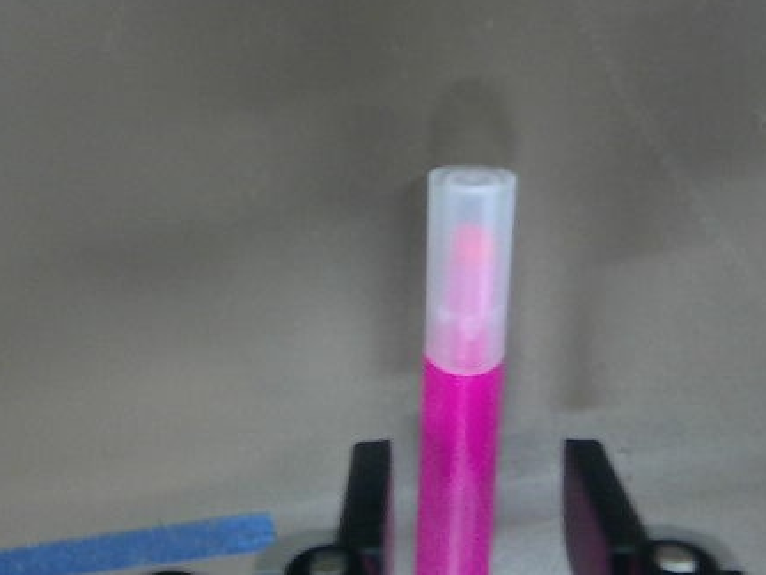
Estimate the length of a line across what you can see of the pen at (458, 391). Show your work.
Physical size ≈ 1.5 cm
Edges: (422, 390), (500, 393)
Apparent size = √((500 − 422)² + (393 − 390)²) = 78 px
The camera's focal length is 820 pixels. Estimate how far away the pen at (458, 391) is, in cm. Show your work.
Depth = focal length × physical size / apparent size = 820 × 1.5 / 78 = 15.8 cm
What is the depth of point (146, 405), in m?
0.178
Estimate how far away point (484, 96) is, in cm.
15.0
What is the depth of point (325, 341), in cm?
16.8
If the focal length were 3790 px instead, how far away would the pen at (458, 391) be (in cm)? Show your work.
Depth = focal length × physical size / apparent size = 3790 × 1.5 / 78 = 72.9 cm
